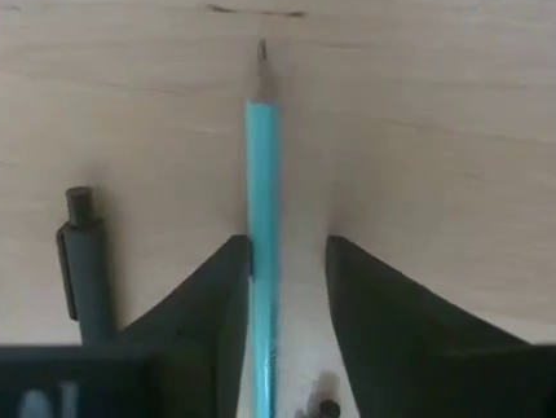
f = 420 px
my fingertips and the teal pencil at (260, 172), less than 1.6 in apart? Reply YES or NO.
YES.

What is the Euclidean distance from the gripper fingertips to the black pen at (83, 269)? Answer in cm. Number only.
5.7

